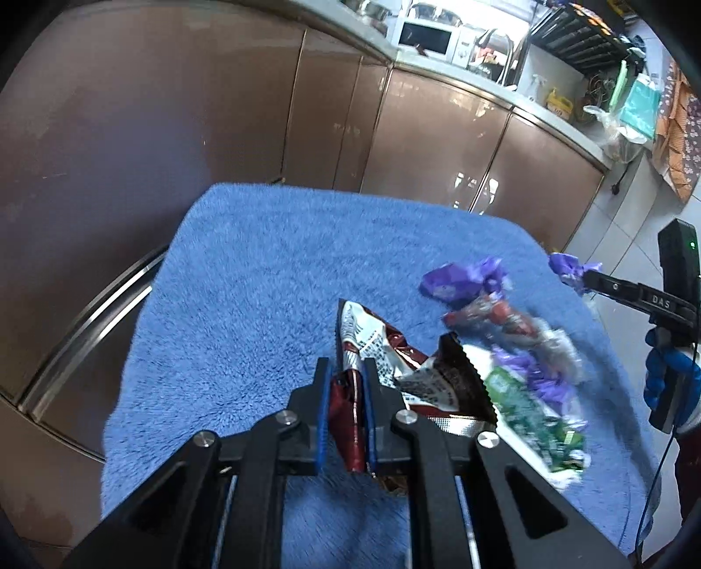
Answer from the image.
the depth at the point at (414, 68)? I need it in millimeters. ~670 millimeters
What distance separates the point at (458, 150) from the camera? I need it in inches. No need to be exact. ~32 inches
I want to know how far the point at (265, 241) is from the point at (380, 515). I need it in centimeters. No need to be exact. ~25 centimeters
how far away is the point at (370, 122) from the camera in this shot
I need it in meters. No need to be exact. ~0.81 meters
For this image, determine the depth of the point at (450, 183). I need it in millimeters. ~905 millimeters
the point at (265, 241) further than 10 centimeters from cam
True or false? True
